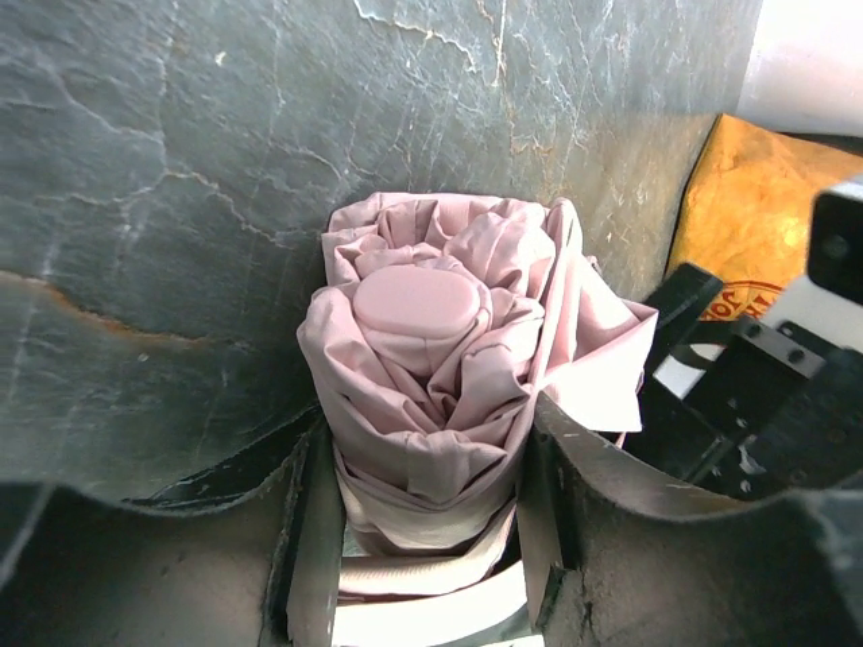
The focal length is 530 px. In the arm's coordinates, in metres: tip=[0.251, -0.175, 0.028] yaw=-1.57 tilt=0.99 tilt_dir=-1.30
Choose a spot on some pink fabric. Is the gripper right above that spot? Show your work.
Pink fabric: at (429, 411)
Going straight down, the gripper lands at: (366, 363)
Gap right in the image ≈ -0.029 m, after correcting for the viewing angle (in raw pixels, the point is right of the landing spot)
Gap up in the image ≈ 0.029 m, after correcting for the viewing angle (in raw pixels, the point is below the landing spot)
Image right, in the arm's axes = (cos(yaw), sin(yaw)) = (cos(-1.57), sin(-1.57)) = (0.001, -1.000)
Image up, in the arm's axes = (-sin(yaw), cos(yaw)) = (1.000, 0.001)
Move = gap right × image right + gap up × image up = -0.029 × (0.001, -1.000) + 0.029 × (1.000, 0.001) = (0.029, 0.029) m
Target = tip + move = (0.251, -0.175) + (0.029, 0.029) = (0.280, -0.146) m
Distance to move = √(0.029² + 0.029²) = 0.041 m
Lined up (within 0.02 m)? 0.041 ≥ 0.02, so no
